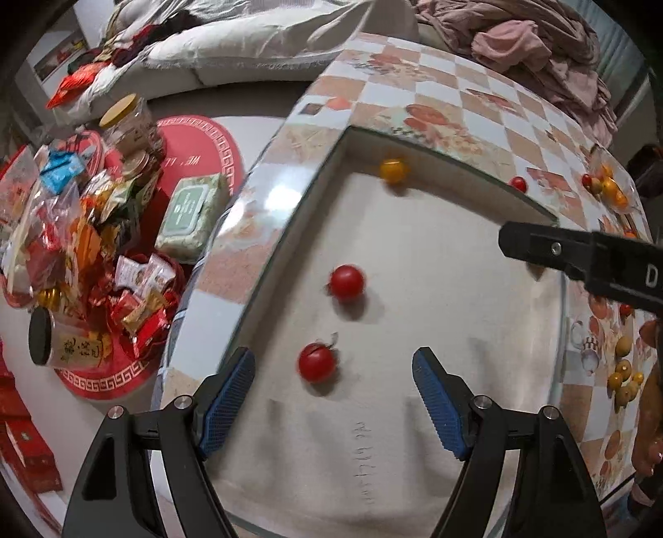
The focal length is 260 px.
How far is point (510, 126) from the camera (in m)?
0.247
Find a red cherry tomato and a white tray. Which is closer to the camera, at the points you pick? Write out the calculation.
Red cherry tomato: at (346, 284), depth ≈ 14.9 cm
White tray: at (291, 471), depth ≈ 12.8 cm
Comparison: 12.8 < 14.9
Closer to the camera: white tray
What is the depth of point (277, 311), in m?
0.163
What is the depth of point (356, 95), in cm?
24.6
